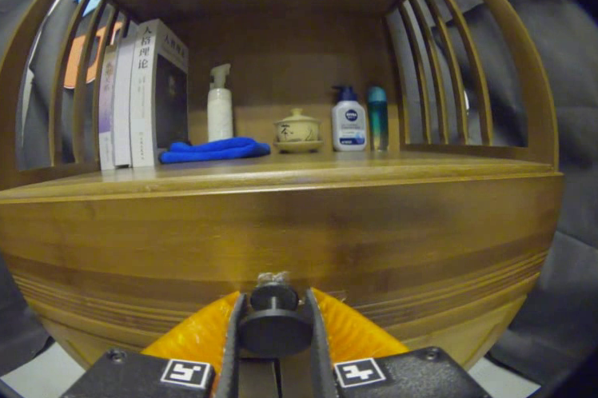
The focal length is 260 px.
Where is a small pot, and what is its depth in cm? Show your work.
Location: (299, 126)
Opposite edges: (275, 126), (319, 123)
Size in the image = √((319 − 275)² + (126 − 123)²) = 44 px
True size ≈ 7.1 cm
Depth = focal length × true size / size in the image = 260 × 7.1 / 44 = 42.0 cm
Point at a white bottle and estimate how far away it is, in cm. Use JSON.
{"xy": [221, 102], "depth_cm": 41.1}
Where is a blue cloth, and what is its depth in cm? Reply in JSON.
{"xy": [231, 148], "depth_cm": 33.1}
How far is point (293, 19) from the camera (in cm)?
41.8
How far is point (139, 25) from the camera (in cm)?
26.8
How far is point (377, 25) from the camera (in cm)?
42.1
